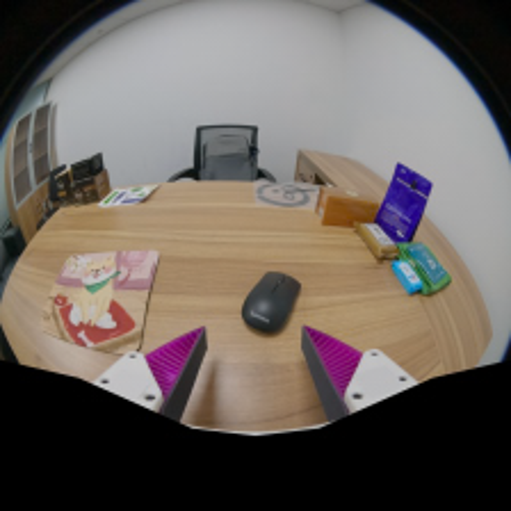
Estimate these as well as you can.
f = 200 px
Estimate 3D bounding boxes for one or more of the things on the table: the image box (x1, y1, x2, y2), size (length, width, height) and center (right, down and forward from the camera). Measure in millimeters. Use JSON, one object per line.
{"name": "black computer mouse", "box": [242, 271, 301, 333], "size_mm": [93, 58, 30], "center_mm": [23, 64, 265]}

